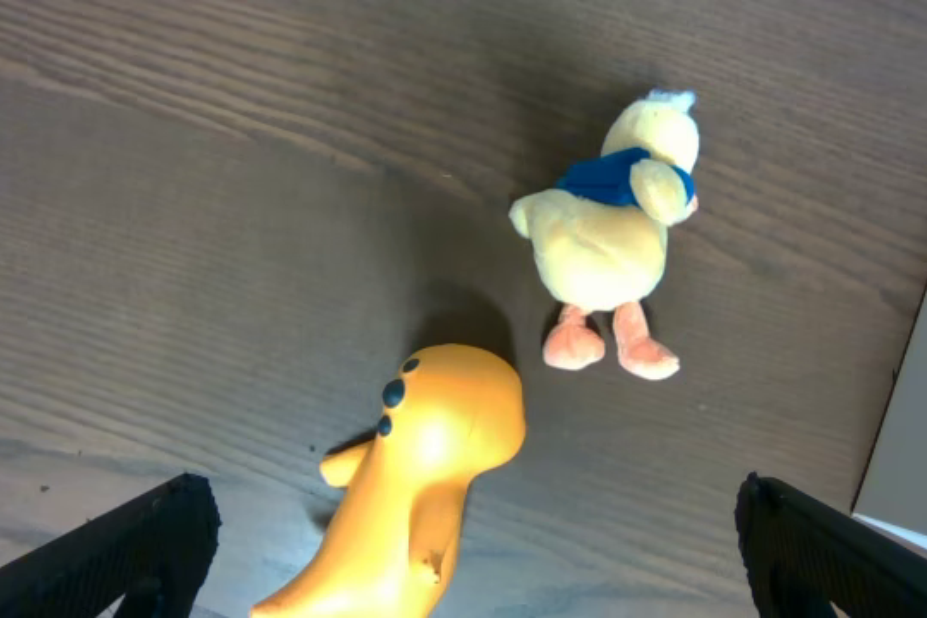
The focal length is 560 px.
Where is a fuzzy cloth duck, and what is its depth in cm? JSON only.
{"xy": [594, 222], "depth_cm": 25.5}
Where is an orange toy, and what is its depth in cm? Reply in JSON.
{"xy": [376, 574], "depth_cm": 22.1}
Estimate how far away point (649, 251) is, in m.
0.259
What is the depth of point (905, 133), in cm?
34.4
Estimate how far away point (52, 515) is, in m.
0.283
